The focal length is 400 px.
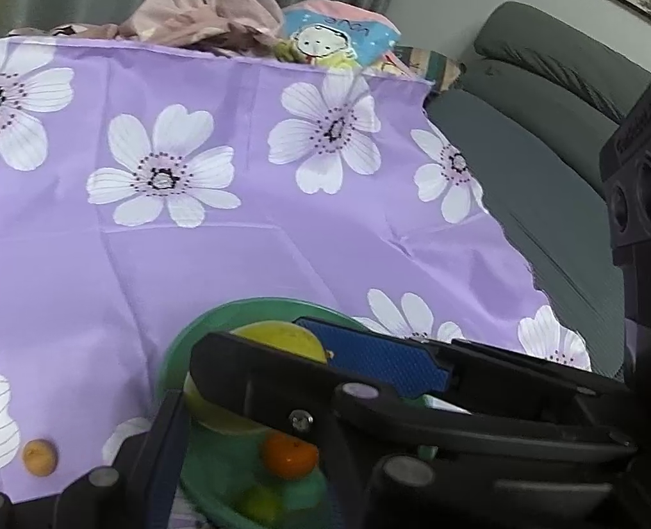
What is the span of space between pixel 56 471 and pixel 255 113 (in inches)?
23.11

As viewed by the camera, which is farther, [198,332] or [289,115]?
[289,115]

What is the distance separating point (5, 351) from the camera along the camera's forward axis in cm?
22.4

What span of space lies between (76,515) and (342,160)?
27.94 inches

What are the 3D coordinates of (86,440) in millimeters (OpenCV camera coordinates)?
(-165, 123, 218)

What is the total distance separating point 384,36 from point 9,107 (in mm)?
622

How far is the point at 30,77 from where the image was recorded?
0.377 meters

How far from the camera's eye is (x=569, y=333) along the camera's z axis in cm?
59.5

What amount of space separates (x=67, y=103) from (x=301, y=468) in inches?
20.80

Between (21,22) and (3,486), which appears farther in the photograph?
(21,22)

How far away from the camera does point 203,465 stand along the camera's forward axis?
0.810ft

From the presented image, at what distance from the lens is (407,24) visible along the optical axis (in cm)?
121.3

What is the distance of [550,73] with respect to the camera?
0.776m

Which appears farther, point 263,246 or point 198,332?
point 263,246

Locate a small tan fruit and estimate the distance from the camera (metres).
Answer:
[39,456], 0.185 metres

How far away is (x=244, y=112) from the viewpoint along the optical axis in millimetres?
608

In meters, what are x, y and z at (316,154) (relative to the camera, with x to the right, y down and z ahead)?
(-0.012, -0.197, 0.688)

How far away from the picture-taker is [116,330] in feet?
0.949
